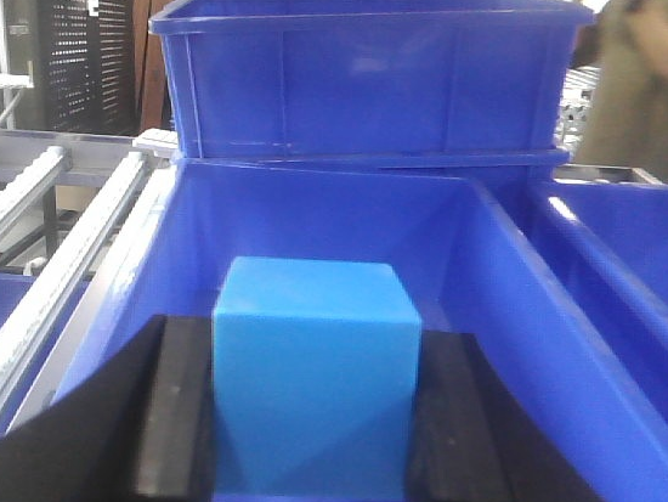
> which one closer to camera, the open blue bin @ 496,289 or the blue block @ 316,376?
Looks like the blue block.
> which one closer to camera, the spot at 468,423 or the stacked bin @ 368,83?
Looks like the spot at 468,423.
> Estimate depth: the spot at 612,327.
That's 52.6 centimeters.
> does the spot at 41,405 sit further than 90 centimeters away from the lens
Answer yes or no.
No
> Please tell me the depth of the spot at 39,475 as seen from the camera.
Estimated at 6.6 centimeters.
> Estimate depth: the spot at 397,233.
Maybe 72.4 centimeters.
